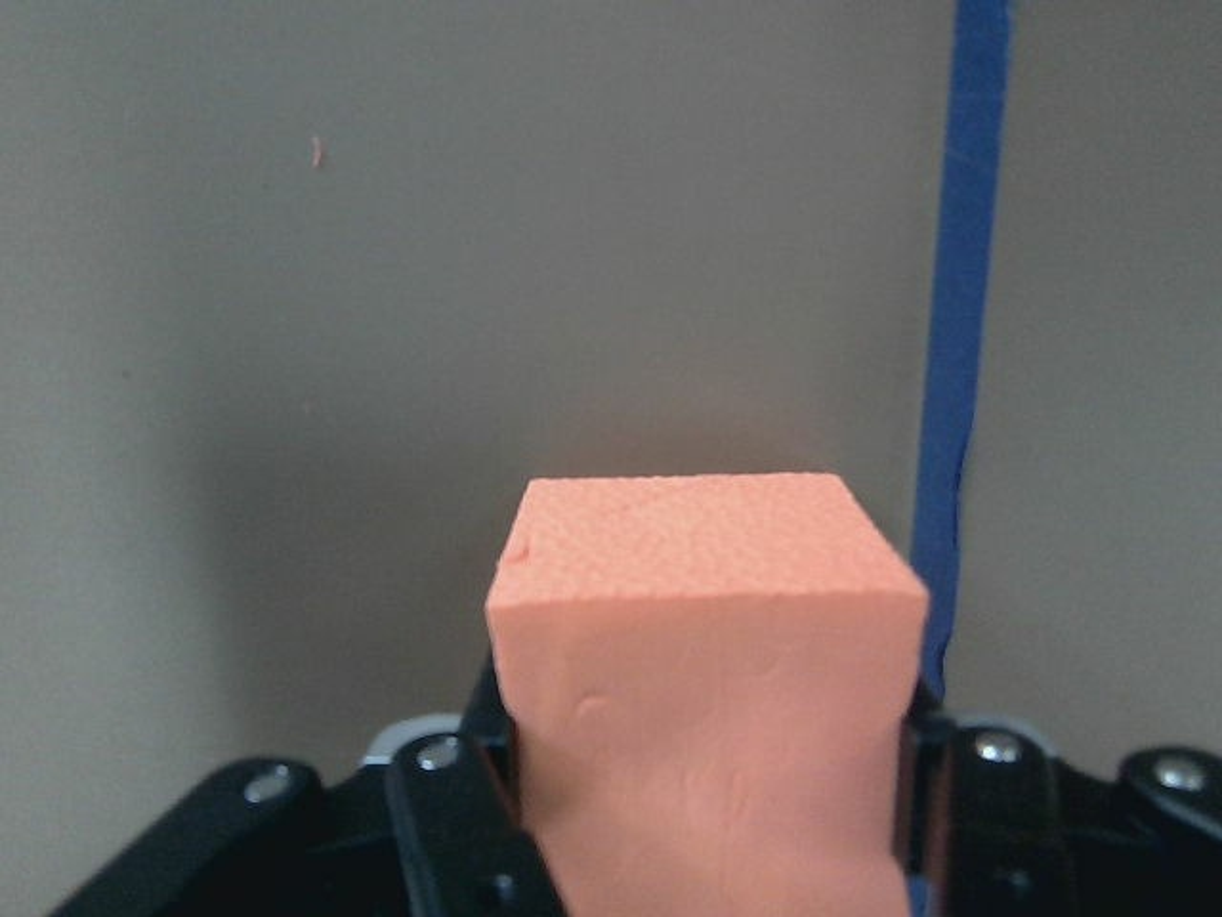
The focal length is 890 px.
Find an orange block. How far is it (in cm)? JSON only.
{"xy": [707, 635], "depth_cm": 11.9}
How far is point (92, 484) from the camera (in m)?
0.175
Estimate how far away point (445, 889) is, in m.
0.079
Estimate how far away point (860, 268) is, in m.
0.164
